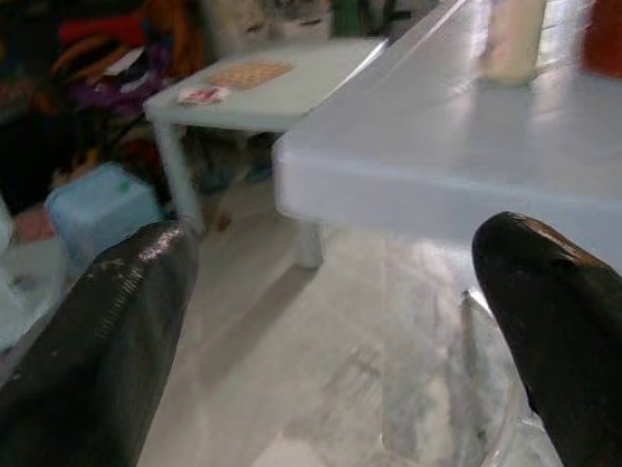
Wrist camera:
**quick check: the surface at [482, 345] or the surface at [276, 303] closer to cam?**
the surface at [482, 345]

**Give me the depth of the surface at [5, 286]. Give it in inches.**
about 29.8 inches

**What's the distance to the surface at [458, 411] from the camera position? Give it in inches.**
about 34.0 inches

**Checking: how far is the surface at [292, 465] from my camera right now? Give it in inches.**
about 32.3 inches

